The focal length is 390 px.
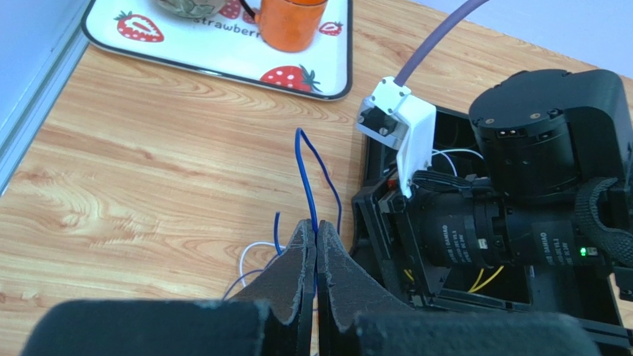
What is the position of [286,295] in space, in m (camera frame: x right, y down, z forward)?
(-0.006, 0.024, 0.078)

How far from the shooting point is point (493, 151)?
0.206 meters

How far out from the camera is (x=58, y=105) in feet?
1.420

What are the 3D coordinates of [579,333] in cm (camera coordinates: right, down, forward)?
(2.2, 1.3, 3.2)

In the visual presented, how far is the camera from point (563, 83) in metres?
0.193

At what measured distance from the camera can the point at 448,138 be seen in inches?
20.58

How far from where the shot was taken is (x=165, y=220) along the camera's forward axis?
0.405m

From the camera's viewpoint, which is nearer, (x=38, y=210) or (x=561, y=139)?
(x=561, y=139)

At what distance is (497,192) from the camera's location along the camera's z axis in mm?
233

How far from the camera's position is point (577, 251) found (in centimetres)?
21.4

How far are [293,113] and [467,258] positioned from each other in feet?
1.060

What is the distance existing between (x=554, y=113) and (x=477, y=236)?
9.7 cm

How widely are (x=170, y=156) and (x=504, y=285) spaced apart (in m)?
0.399

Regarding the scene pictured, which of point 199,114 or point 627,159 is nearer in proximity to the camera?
point 627,159

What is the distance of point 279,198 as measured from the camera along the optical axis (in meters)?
0.455

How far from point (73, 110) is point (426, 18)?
0.588 meters

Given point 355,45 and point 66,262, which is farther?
point 355,45
